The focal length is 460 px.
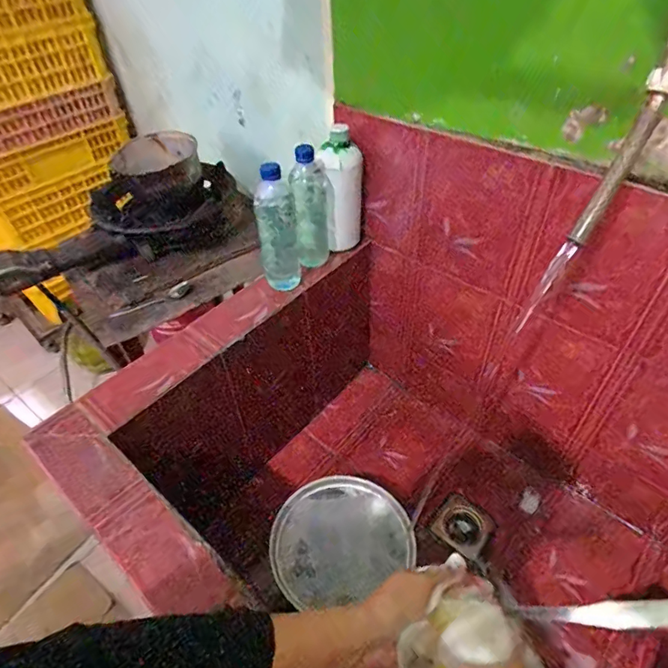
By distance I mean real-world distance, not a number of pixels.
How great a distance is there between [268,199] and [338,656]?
0.62 metres

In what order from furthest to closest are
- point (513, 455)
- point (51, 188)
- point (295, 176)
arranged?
point (51, 188) → point (513, 455) → point (295, 176)

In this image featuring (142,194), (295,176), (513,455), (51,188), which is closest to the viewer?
(295,176)

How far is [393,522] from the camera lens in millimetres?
845

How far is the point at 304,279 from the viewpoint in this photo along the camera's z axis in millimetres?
878

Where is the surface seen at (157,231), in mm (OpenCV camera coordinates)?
(-439, -255, 1151)

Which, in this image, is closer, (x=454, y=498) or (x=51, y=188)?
(x=454, y=498)

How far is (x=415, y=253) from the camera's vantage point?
3.087 feet

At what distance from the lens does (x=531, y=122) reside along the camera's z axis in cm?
102.4

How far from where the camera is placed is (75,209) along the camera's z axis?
1.90 m

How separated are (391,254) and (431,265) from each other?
9.1 cm

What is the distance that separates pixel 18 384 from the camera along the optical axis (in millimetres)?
2115

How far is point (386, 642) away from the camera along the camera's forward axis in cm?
38.7

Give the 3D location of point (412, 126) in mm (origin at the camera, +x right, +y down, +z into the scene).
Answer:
(128, -336, 749)

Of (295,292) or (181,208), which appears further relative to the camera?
(181,208)

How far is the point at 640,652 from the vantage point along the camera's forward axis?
0.76m

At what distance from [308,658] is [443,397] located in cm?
72.6

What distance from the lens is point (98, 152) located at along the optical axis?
2.07 m

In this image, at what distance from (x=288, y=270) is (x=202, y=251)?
483 mm

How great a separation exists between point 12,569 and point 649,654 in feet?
6.15

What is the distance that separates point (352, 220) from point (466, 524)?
2.203ft

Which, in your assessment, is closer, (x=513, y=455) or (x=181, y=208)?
(x=513, y=455)

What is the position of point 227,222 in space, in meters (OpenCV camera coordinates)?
(-0.286, -0.299, 1.241)
